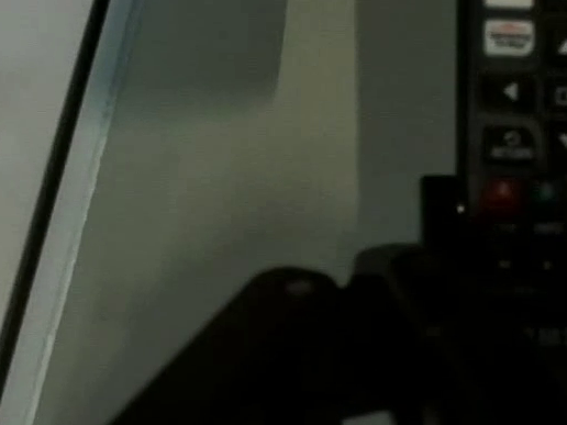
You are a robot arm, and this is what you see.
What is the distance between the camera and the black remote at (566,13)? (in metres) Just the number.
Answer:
0.154
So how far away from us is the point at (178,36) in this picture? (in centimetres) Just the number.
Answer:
61.9
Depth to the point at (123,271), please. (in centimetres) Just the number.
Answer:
59.4
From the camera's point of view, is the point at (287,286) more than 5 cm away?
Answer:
Yep.
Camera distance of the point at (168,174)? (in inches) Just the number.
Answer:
22.5
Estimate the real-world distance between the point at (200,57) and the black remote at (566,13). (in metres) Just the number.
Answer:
0.439
